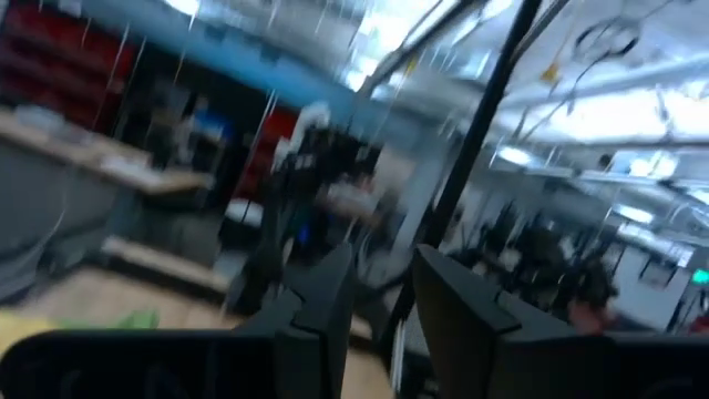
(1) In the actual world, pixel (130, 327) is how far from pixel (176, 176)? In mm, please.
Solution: 2241 mm
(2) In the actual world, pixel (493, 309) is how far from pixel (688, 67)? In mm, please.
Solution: 3377 mm
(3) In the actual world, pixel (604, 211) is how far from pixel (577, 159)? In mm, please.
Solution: 735 mm
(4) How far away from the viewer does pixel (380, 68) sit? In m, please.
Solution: 3.991 m
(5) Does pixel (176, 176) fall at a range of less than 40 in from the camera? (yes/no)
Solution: no
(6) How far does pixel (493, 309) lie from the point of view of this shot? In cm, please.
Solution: 6.6 cm
